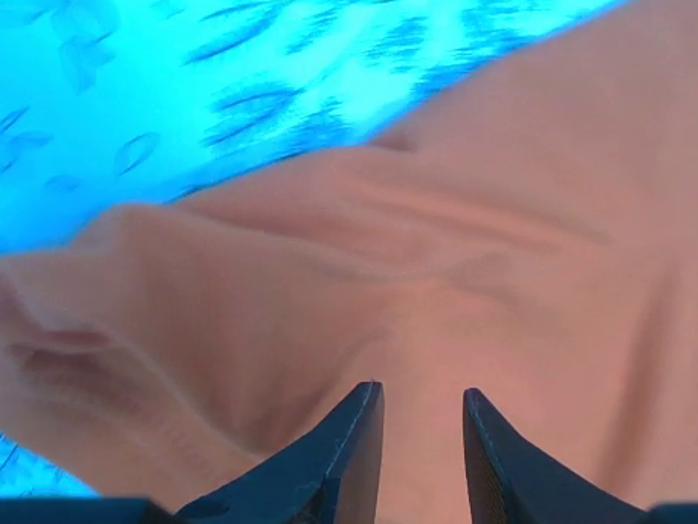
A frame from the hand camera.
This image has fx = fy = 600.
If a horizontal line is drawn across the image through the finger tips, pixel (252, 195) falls above it.
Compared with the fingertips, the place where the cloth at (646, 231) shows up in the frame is higher.
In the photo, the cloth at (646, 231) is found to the right of the gripper.
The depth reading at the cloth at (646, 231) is 20 centimetres.
